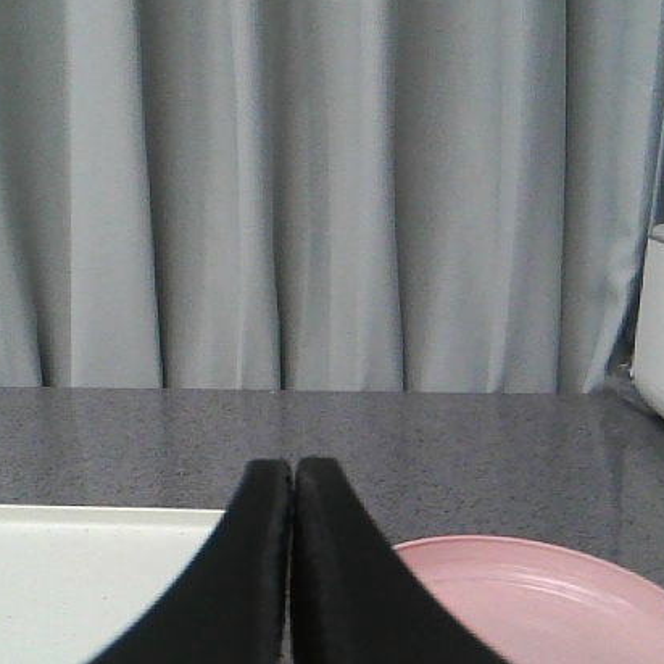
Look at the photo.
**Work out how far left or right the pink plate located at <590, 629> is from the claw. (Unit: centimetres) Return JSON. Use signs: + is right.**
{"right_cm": 15.6}

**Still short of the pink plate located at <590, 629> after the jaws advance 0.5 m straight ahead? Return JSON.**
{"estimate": false}

